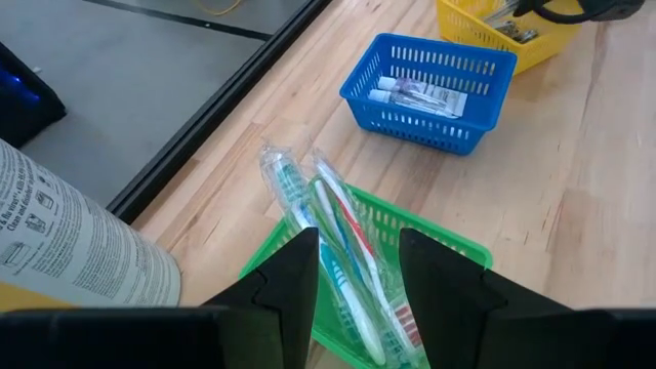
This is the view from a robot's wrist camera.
From the end effector fingertips to the wrapped toothbrushes seen at <338, 236> it is 5.7 inches.
